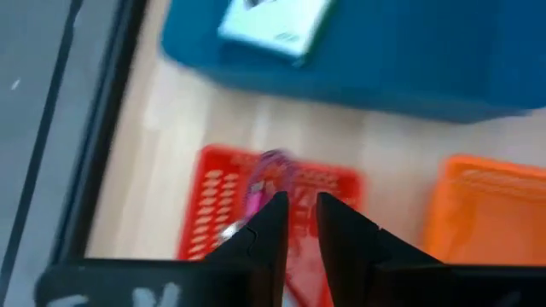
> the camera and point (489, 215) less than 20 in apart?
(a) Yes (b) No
a
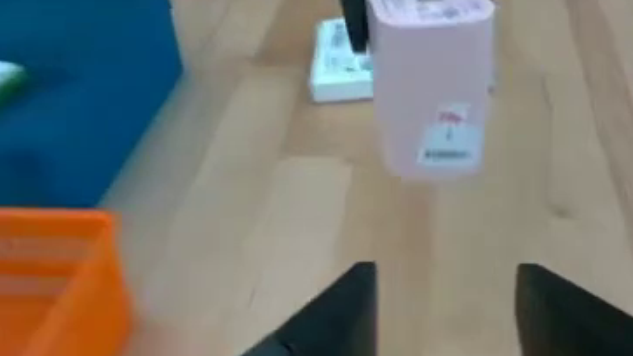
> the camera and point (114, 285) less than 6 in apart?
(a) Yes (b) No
b
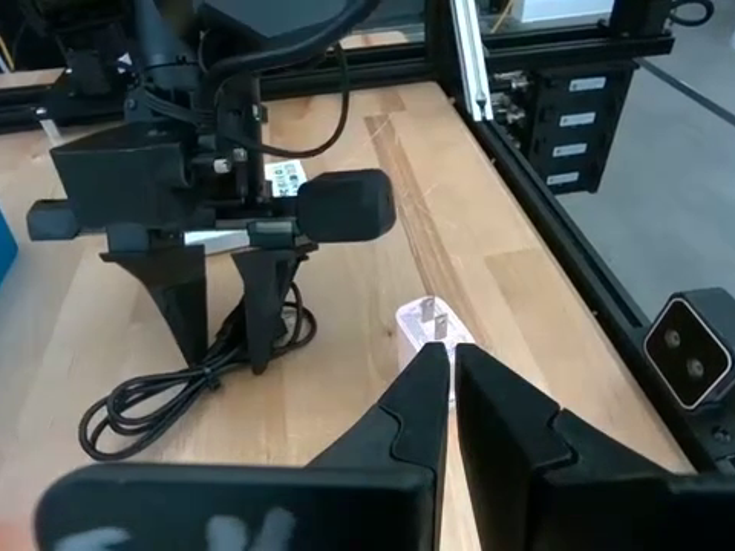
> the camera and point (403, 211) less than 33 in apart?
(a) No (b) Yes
b
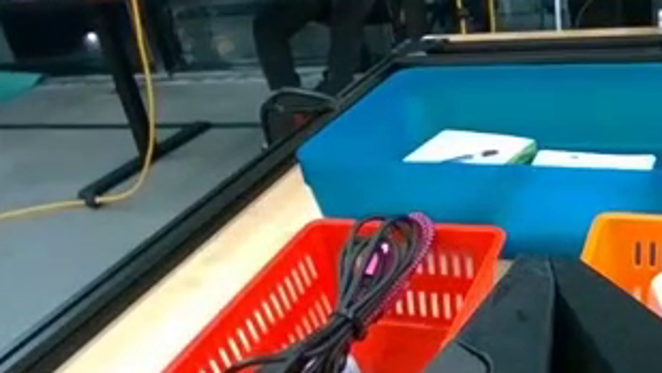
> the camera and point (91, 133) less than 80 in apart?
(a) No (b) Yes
a
